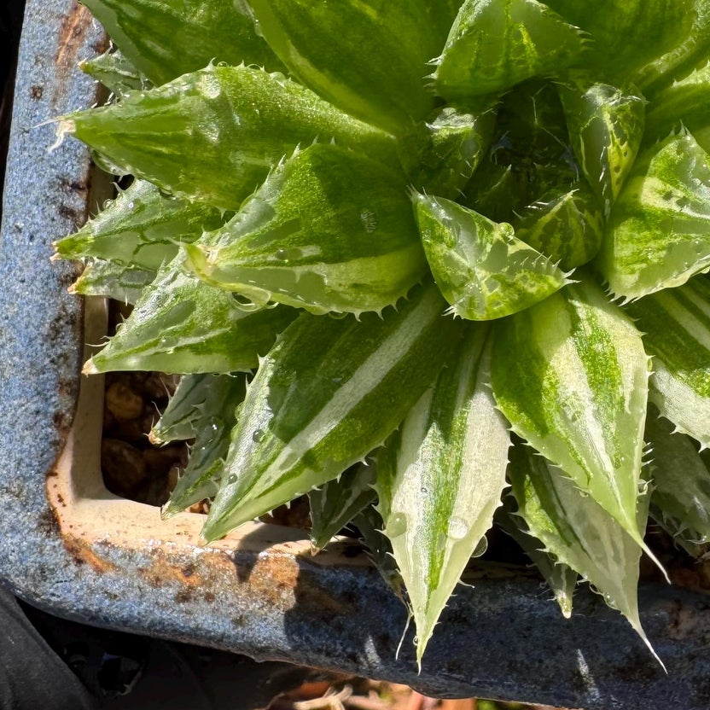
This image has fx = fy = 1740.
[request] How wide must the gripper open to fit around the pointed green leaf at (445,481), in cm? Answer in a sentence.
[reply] The width across the pointed green leaf at (445,481) works out to 1.1 centimeters.
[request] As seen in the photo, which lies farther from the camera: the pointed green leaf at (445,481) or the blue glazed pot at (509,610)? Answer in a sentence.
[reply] Measured from the camera, the farther of the pointed green leaf at (445,481) and the blue glazed pot at (509,610) is the blue glazed pot.
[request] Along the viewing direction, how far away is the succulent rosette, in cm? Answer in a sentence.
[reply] The succulent rosette is at a depth of 15.2 centimeters.
